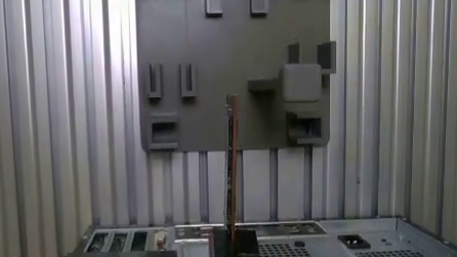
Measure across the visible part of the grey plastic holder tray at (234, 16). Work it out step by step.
True span ≈ 20.0 cm
Edge pixels: (137, 47), (335, 47)
Span in pixels = 335 − 137 = 198 px
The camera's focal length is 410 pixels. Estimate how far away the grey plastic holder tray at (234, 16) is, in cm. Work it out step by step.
Depth = focal length × true span / span in pixels = 410 × 20.0 / 198 = 41.4 cm
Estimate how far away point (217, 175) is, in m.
0.449
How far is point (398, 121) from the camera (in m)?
0.456
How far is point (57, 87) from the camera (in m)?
0.425
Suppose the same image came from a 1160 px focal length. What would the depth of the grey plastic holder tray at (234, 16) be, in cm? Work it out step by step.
Depth = focal length × true span / span in pixels = 1160 × 20.0 / 198 = 117.2 cm
